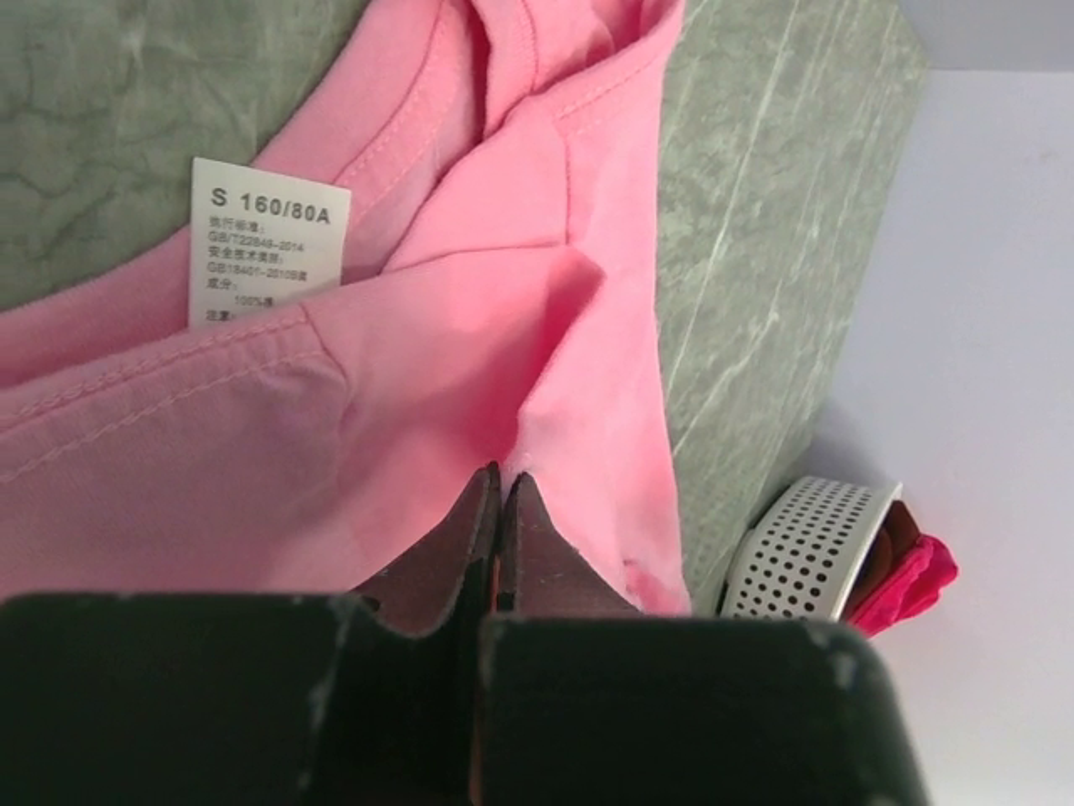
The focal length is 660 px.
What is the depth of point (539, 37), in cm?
14.8
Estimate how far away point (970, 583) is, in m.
0.619
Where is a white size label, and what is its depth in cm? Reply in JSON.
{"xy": [271, 244], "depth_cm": 12.2}
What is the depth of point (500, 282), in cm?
16.9
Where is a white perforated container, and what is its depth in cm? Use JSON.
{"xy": [806, 544], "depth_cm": 50.7}
